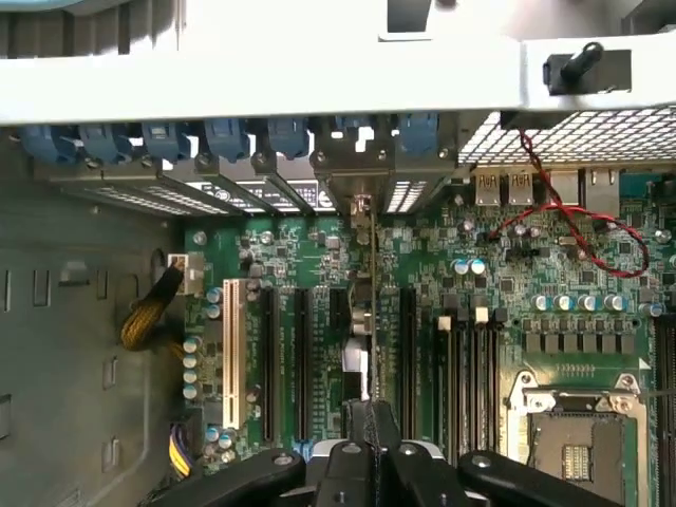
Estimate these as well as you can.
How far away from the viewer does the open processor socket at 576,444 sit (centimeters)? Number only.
23.4
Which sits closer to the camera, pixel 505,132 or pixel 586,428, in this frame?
pixel 505,132
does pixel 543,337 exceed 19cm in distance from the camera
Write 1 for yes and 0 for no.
1
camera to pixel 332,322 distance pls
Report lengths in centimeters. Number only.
24.4
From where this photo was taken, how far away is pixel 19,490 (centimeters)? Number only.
14.5
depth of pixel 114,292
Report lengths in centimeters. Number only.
19.9
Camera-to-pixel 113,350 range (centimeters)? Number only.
19.8
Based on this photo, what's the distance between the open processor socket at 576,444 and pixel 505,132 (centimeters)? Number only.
18.5
